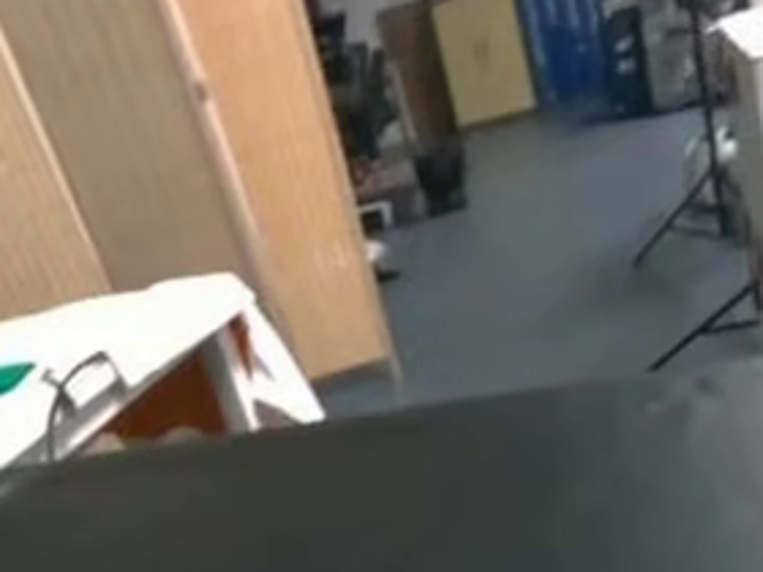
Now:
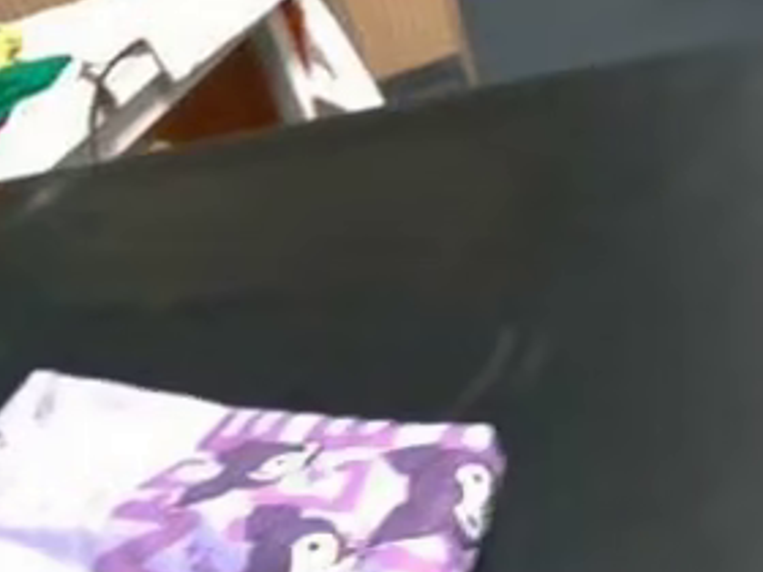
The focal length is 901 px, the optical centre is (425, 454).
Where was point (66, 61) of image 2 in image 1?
[30, 367]
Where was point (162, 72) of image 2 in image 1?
[118, 379]
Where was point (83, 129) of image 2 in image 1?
[41, 428]
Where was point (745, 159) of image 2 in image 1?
[627, 472]
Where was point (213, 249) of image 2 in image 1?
[163, 542]
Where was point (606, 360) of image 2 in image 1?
out of view
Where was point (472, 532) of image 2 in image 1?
out of view
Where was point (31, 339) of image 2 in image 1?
out of view
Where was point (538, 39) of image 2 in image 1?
[458, 349]
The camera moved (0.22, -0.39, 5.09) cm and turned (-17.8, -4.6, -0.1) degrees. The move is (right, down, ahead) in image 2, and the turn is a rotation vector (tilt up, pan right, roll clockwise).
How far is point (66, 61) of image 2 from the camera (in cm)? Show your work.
In image 1: (30, 367)
Lens distortion: small
Without the rotation = (30, 367) rotated by (17.8, 4.6, 0.1) degrees = (86, 73)
Shift in x = 86 − 66 = 20 px
Pixels from centre = 86 − 425 = -339 px
Depth = (focal length × move right − pixels from centre × move ahead) / shift = (901 × 0.22 − (-339) × 5.09) / 20 = (198.22 − (-1725.51)) / 20 = 1923.73 / 20 = 96.2 cm
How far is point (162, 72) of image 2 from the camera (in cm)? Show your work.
In image 1: (118, 379)
Lens distortion: small
Without the rotation = (118, 379) rotated by (17.8, 4.6, 0.1) degrees = (177, 85)
Shift in x = 177 − 162 = 15 px
Pixels from centre = 177 − 425 = -248 px
Depth = (focal length × move right − pixels from centre × move ahead) / shift = (901 × 0.22 − (-248) × 5.09) / 15 = (198.22 − (-1262.32)) / 15 = 1460.54 / 15 = 97.4 cm
